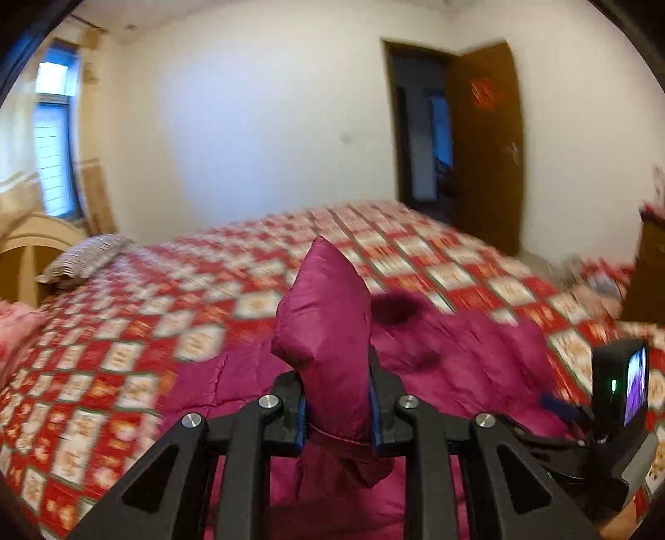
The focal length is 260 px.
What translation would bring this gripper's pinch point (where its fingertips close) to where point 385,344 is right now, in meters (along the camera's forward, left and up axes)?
(0.194, -0.065, -0.041)

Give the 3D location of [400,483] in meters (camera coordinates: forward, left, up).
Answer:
(0.162, -0.054, -0.165)

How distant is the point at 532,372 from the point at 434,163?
4282 mm

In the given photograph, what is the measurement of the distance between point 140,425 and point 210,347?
0.587ft

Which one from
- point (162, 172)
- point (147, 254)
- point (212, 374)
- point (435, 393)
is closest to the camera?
point (435, 393)

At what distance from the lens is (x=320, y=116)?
1759 mm

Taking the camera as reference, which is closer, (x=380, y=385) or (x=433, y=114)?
(x=380, y=385)

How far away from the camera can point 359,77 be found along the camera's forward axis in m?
1.65

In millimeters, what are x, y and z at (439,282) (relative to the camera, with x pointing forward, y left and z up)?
(500, -216, 8)

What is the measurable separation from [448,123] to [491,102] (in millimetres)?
1958

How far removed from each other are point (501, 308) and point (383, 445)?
1.432 feet

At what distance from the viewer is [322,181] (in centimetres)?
201.2

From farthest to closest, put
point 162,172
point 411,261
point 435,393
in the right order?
point 162,172
point 411,261
point 435,393

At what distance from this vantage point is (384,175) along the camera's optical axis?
6.934 ft

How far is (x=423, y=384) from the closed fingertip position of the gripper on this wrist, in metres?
0.18

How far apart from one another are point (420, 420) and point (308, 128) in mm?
2179

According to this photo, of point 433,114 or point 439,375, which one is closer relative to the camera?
point 439,375

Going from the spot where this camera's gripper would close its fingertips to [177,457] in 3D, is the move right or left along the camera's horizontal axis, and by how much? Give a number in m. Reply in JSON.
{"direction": "left", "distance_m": 0.043}

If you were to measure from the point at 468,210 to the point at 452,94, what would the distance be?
1295 mm

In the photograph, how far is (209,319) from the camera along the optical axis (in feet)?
1.49

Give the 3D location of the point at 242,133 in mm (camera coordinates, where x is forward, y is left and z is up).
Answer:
(1668, 738, 1203)

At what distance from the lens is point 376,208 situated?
46.55 inches

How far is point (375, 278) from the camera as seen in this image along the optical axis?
1.781 feet

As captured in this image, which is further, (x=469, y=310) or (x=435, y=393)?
(x=469, y=310)

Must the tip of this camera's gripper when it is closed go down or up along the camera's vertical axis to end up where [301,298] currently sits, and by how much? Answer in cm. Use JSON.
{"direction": "up", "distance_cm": 3.0}

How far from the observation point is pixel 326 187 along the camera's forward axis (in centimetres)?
204.1

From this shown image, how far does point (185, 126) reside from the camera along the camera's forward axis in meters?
1.49
